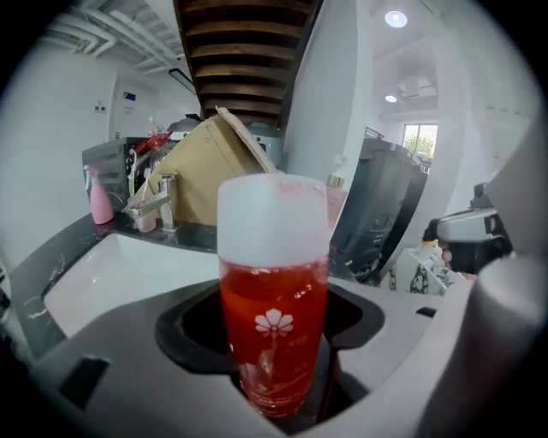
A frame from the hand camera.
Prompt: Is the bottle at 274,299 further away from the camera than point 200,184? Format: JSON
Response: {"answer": false}

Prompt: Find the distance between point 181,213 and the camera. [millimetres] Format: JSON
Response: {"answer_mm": 366}

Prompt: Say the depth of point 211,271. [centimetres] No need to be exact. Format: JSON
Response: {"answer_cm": 25}

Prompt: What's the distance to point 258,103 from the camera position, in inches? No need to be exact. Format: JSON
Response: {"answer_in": 63}

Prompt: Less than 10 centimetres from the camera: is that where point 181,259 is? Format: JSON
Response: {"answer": false}

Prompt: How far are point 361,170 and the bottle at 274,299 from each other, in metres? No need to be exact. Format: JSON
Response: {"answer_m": 0.88}

